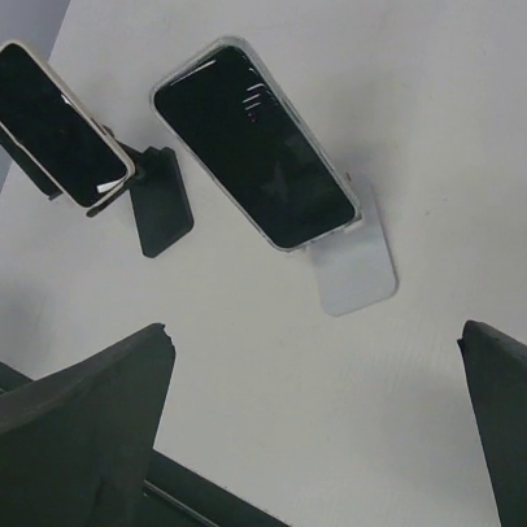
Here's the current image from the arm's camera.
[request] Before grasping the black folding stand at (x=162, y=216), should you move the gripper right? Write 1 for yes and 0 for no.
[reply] 0
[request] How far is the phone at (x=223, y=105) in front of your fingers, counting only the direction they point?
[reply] Looks like 192 mm.
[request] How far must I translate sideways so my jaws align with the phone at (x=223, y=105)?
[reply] Estimate: 58 mm to the left.
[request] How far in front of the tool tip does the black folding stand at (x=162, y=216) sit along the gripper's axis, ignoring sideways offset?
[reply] 307 mm in the pointing direction.
